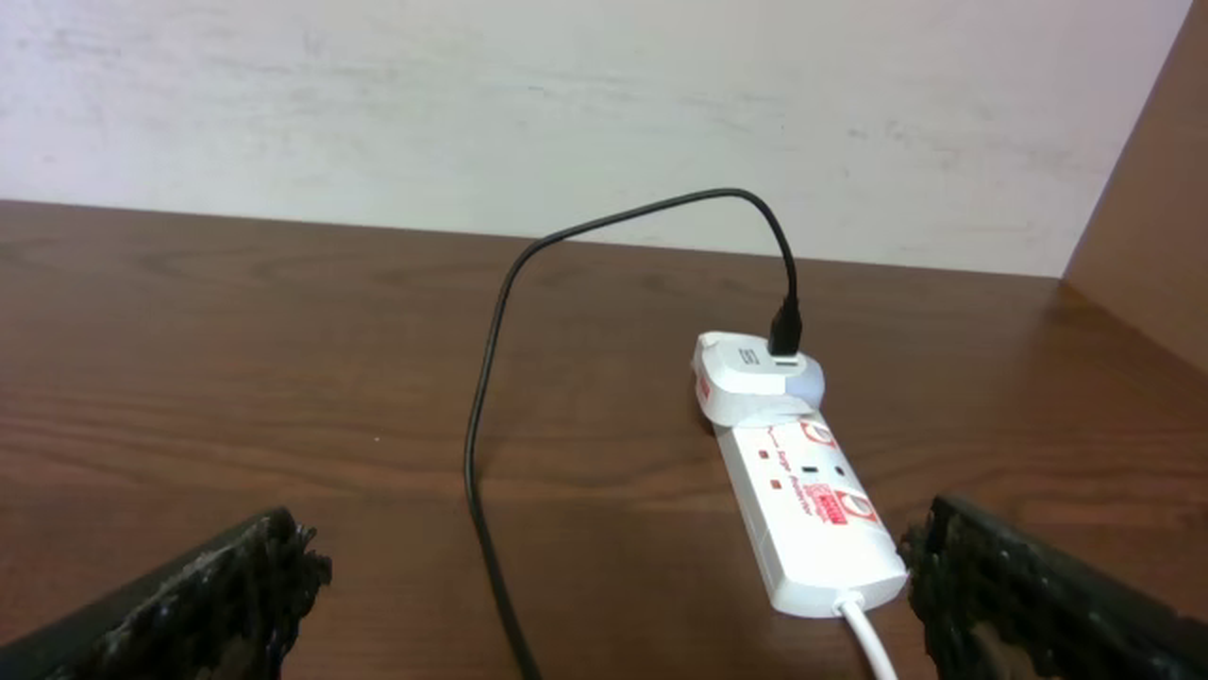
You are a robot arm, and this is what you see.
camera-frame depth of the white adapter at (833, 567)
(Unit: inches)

10.7 inches

